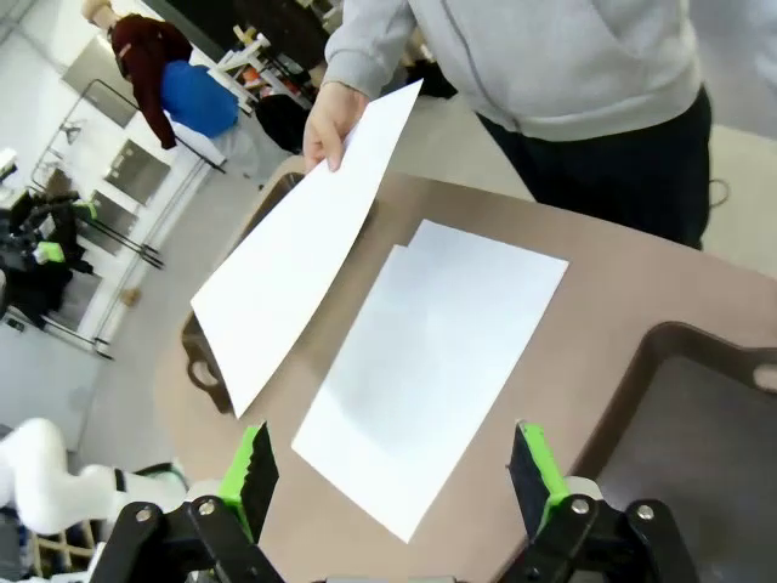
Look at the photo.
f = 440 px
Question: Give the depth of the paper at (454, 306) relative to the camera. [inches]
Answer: 18.7 in or so.

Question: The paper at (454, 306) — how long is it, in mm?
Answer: Around 327 mm long.

